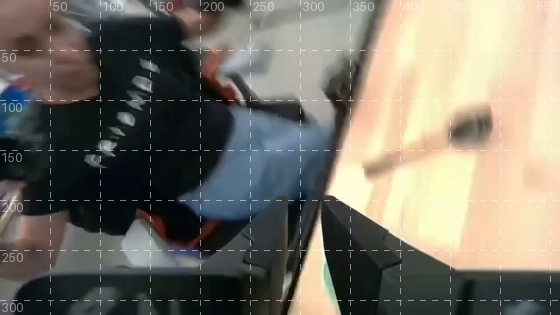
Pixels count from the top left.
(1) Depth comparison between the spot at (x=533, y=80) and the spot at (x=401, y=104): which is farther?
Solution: The spot at (x=401, y=104).
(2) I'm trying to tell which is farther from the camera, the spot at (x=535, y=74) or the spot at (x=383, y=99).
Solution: The spot at (x=383, y=99).
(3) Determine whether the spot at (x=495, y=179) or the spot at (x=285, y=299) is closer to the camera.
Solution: The spot at (x=495, y=179).
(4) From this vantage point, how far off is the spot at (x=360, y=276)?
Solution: Around 2.6 inches.
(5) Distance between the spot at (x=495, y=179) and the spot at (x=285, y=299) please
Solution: Around 11.9 inches.
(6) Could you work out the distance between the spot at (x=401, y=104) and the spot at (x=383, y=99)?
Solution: Around 1.2 inches.
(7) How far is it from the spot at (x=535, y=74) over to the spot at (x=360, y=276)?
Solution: Around 16.6 inches.
